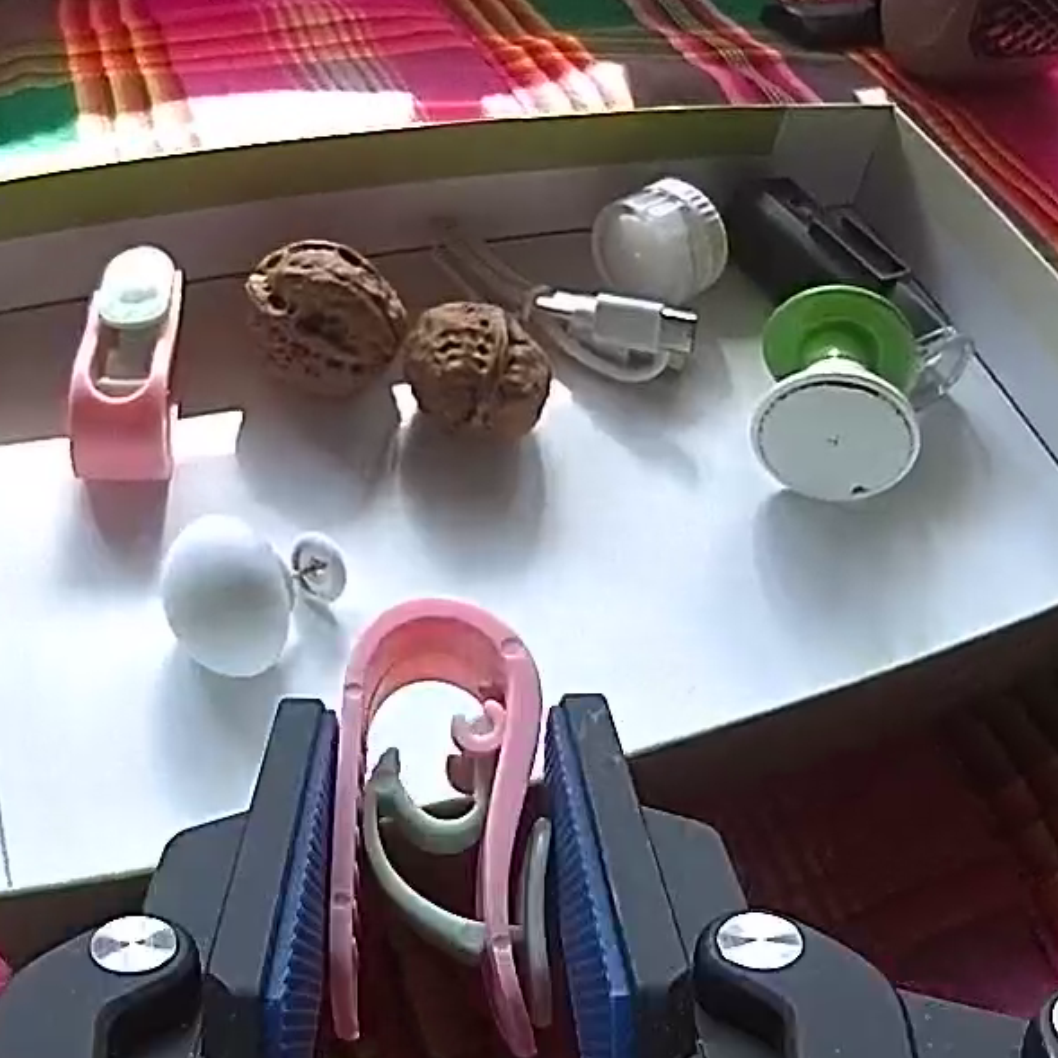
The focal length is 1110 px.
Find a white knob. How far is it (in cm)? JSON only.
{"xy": [229, 597], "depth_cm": 16.7}
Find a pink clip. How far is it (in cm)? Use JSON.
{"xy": [446, 665], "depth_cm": 12.7}
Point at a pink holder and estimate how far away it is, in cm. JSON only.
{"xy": [128, 379], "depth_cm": 19.9}
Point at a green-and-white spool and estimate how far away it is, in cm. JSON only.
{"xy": [832, 414], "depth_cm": 20.5}
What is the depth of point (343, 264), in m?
0.212
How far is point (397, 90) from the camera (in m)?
0.311
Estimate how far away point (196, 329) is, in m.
0.233
